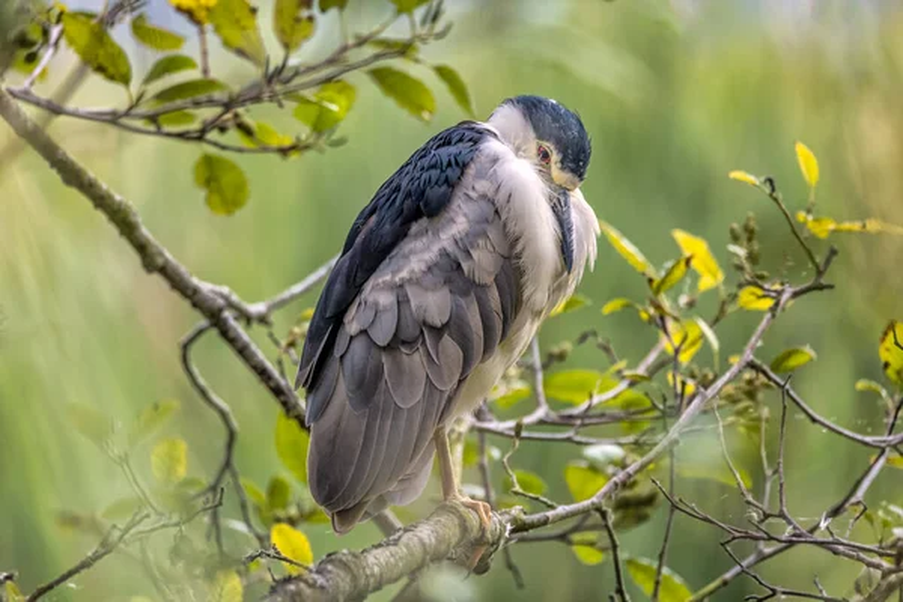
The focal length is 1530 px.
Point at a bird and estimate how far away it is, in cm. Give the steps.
Location: (440, 300)
Opposite edges: (325, 510), (551, 101)
Size in the image = sqrt((551 - 325)**2 + (510 - 101)**2) = 467 px
True size ~ 42.0 cm
Distance = focal length * true size / size in the image = 1530 * 42.0 / 467 = 137.6 cm
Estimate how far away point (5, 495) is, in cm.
108.8
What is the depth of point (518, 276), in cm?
139.6
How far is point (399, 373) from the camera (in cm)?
134.4
